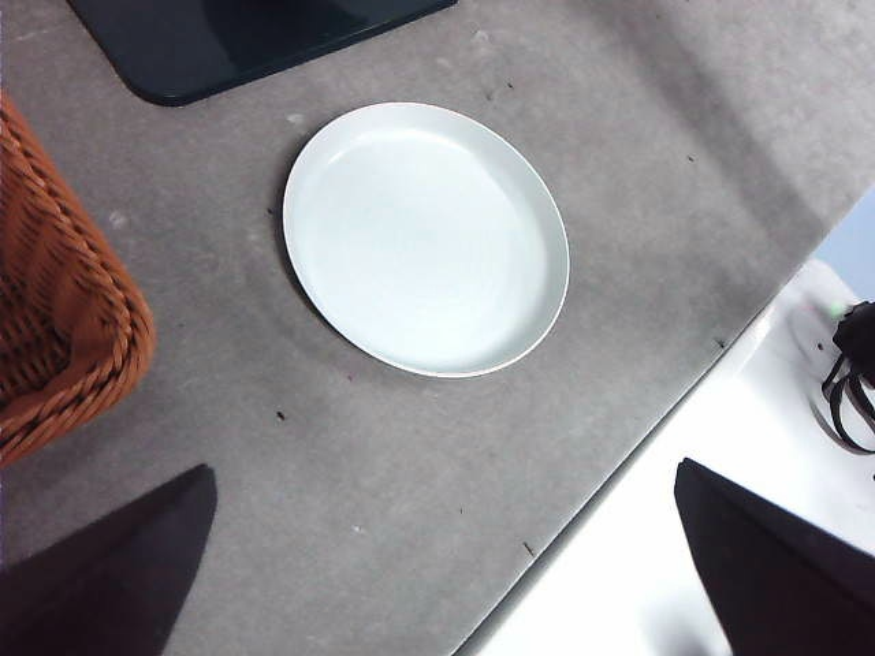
I need to move sideways to line up with the white plate at (427, 242), and the move is 14 mm to the left.
The side of the gripper that the basket at (77, 328) is on is the left.
The distance between the lens and the basket at (77, 328) is 287 mm.
